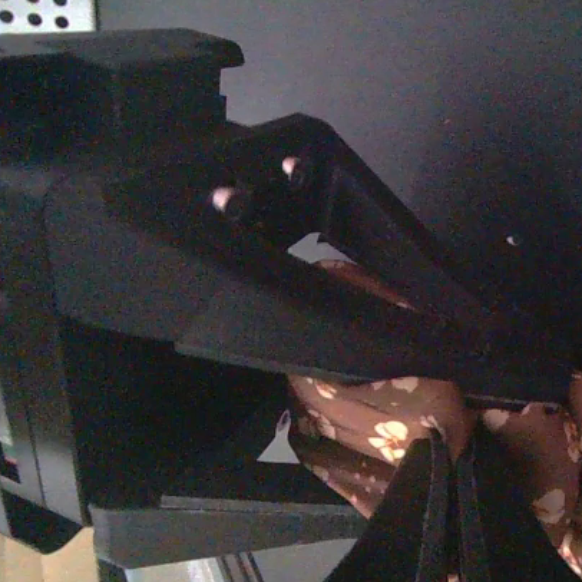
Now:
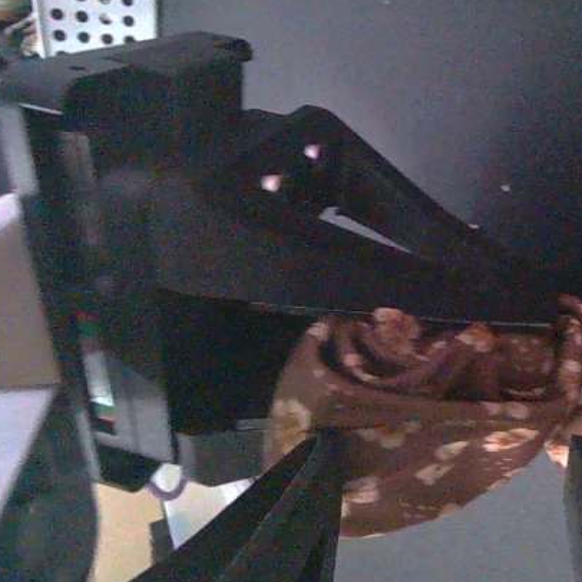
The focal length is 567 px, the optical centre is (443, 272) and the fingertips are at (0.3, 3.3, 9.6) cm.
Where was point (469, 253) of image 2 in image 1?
[477, 312]
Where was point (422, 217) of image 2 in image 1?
[425, 262]
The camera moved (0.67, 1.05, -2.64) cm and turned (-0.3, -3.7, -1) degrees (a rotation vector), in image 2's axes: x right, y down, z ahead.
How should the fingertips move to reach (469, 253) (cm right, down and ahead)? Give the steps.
In image 1: (477, 312)
Lens distortion: small
With the camera's turn undone = (477, 312) rotated by (0.3, 3.7, 1) degrees = (513, 310)
Parallax in y = 310 - 253 = 57 px
Pixels from centre = 310 - 272 = 38 px
Depth = (focal length * move down - pixels from centre * move ahead) / parallax = (567 * 1.05 - 38 * (-2.64)) / 57 = (595.35 - (-100.32)) / 57 = 695.67 / 57 = 12.2 cm
Right of the camera = (x - centre x) * depth / focal length = (469 - 443) * 12.2 / 567 = 0.6 cm
Down from the camera = (y - centre y) * depth / focal length = (253 - 272) * 12.2 / 567 = -0.4 cm
Offset = (right, down, depth) - fingertips = (0.6, -0.4, 12.2) - (0.3, 3.3, 9.6) = (0.3, -3.7, 2.6) cm
Would the fingertips close on that exact spot? no
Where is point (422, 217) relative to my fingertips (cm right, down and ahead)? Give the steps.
In image 1: (425, 262)
Lens distortion: small
With the camera's turn undone = (425, 262) rotated by (0.3, 3.7, 1) degrees = (462, 259)
Parallax in y = 259 - 217 = 42 px
Pixels from centre = 259 - 272 = -13 px
Depth = (focal length * move down - pixels from centre * move ahead) / parallax = (567 * 1.05 - (-13) * (-2.64)) / 42 = (595.35 - 34.32) / 42 = 561.03 / 42 = 13.4 cm
Right of the camera = (x - centre x) * depth / focal length = (422 - 443) * 13.4 / 567 = -0.5 cm
Down from the camera = (y - centre y) * depth / focal length = (217 - 272) * 13.4 / 567 = -1.3 cm
Offset = (right, down, depth) - fingertips = (-0.5, -1.3, 13.4) - (0.3, 3.3, 9.6) = (-0.8, -4.6, 3.8) cm
Would the fingertips close on that exact spot? no
